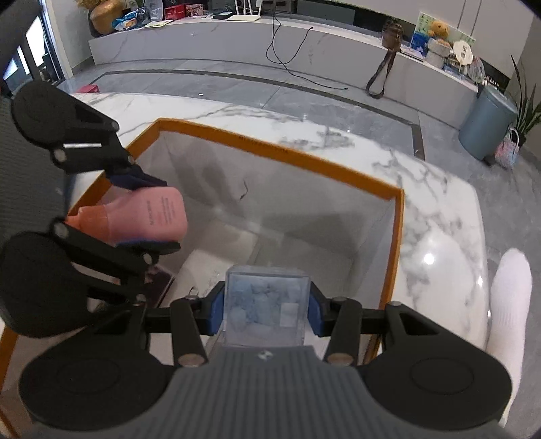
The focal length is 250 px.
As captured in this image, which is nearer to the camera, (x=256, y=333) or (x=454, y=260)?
(x=256, y=333)

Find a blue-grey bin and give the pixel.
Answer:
[487, 118]

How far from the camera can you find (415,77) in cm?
106.3

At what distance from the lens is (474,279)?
24.5 cm

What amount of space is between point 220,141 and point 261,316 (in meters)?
0.140

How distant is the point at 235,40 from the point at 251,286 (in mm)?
1686

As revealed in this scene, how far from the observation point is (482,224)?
0.960 feet

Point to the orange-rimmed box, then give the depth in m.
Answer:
(281, 154), 0.181 m

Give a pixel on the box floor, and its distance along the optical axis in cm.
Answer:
(225, 243), 23.1 cm

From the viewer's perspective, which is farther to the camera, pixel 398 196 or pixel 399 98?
pixel 399 98

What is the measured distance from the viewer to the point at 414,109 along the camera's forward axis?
4.004 feet

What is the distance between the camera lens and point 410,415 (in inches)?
1.34

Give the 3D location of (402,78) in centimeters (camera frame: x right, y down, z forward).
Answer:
(77.2, -85.0, 110.5)

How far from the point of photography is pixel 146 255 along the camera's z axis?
0.470 ft

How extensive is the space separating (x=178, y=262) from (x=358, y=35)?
1599mm

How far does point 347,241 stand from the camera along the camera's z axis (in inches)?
9.08

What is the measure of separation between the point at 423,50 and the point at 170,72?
1.647m

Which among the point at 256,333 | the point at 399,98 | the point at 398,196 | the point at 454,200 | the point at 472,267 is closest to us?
the point at 256,333

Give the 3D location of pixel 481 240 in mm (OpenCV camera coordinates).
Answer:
(321, 19, 277)

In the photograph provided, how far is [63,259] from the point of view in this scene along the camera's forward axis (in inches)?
3.40

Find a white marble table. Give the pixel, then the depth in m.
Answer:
(436, 216), 0.295 m
